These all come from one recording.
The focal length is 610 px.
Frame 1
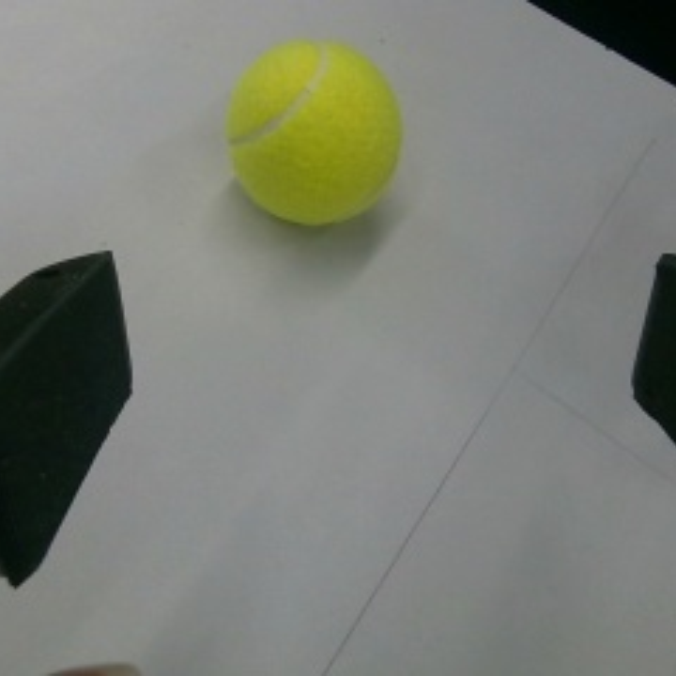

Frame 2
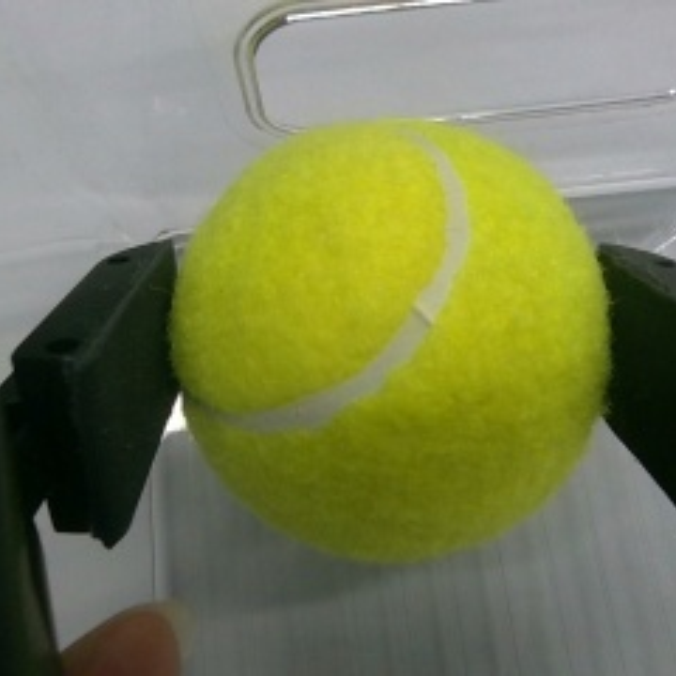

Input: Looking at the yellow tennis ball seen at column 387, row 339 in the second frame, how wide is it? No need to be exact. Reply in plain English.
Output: The real-world width of the yellow tennis ball seen at column 387, row 339 in the second frame is close to 3 in.
